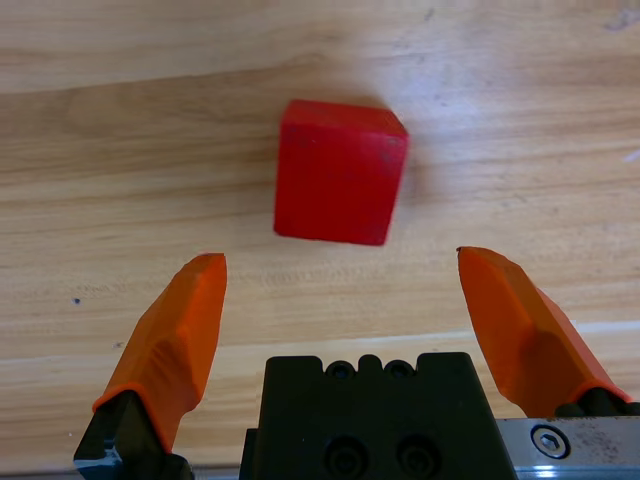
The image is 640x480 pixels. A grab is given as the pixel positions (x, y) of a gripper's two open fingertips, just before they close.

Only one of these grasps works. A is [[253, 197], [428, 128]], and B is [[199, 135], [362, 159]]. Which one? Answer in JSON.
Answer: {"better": "A", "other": "finger_hits_object"}

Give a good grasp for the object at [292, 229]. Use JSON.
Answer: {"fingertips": [[253, 149], [413, 169]]}

